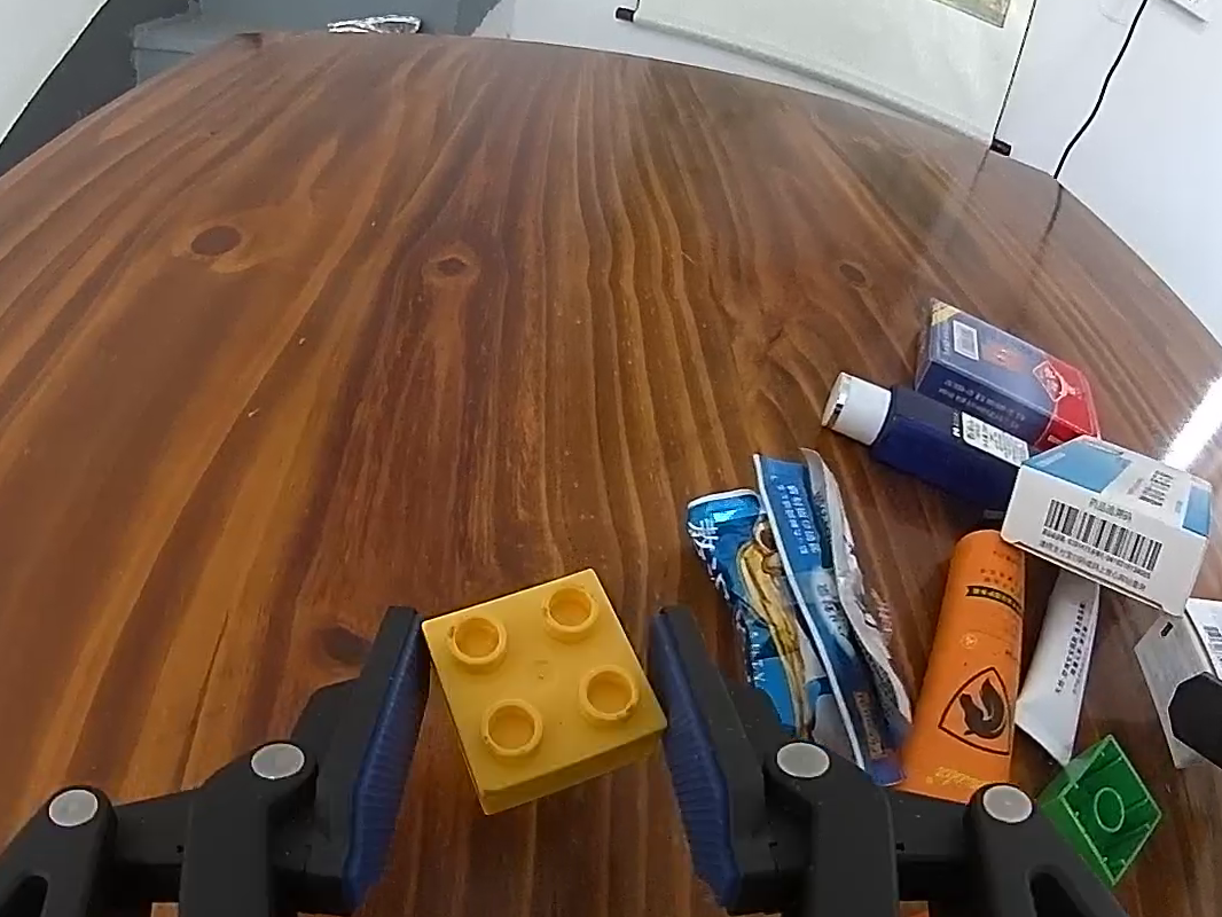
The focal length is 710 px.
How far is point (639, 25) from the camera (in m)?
1.208
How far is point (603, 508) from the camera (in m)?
0.198
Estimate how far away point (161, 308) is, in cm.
24.6
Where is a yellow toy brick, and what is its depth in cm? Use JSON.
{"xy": [553, 702], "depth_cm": 10.1}
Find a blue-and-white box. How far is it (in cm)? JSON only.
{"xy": [1101, 510], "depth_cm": 14.8}
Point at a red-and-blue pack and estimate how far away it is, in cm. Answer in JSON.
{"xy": [992, 376], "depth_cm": 24.3}
